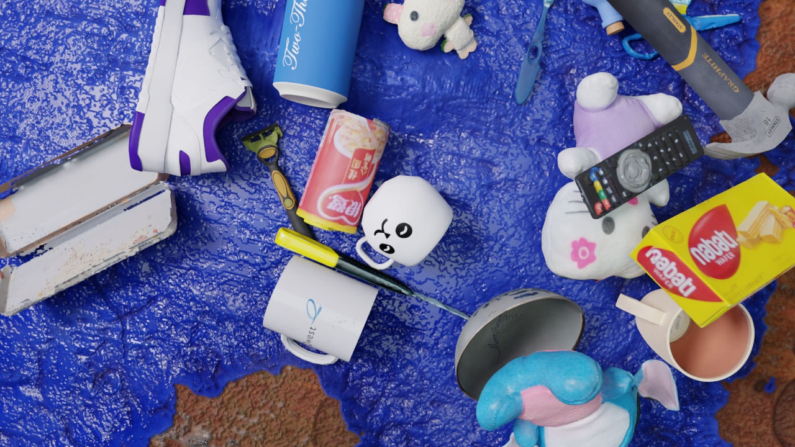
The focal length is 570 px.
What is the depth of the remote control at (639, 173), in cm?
54.4
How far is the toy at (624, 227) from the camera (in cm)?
59.0
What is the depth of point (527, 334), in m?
0.57
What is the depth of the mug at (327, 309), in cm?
61.7
